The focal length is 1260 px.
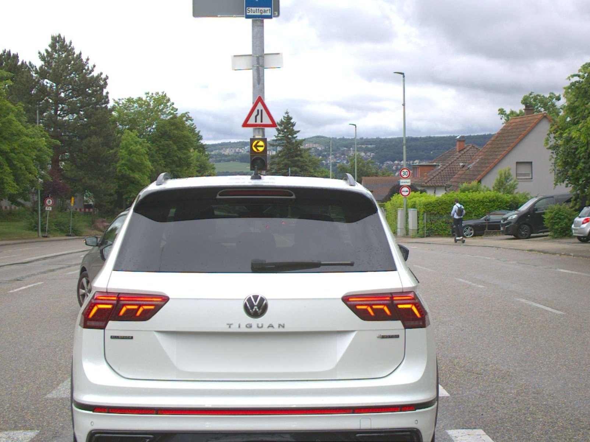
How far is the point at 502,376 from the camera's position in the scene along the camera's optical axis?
36.5 feet

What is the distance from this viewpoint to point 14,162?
245 feet

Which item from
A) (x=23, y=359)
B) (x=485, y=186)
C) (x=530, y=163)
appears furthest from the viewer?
(x=530, y=163)

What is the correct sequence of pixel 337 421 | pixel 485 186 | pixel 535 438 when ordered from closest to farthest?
pixel 337 421 < pixel 535 438 < pixel 485 186

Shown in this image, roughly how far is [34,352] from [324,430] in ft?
27.0

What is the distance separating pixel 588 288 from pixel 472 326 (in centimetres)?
830

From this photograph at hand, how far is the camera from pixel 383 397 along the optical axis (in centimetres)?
555

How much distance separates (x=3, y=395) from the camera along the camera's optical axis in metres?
10.2

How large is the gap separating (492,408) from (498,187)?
6129cm

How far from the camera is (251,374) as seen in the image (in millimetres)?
5512

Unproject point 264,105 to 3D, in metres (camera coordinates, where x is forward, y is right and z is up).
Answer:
(28.64, -0.68, 2.60)

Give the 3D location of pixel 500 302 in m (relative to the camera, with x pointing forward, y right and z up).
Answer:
(19.53, 3.18, -1.26)

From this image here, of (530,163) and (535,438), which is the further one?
(530,163)

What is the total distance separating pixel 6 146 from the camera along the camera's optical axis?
74.4 meters

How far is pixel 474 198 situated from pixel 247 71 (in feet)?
122

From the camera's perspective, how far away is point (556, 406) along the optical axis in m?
9.61

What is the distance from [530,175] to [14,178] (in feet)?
99.1

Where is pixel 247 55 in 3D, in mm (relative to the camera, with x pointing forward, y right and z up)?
(28820, -1090, 3764)

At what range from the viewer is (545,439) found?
26.7 ft

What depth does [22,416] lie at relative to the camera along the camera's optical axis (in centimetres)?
909

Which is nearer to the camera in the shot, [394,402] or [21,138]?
[394,402]

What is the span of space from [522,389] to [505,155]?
65625mm

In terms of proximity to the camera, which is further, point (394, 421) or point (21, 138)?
point (21, 138)
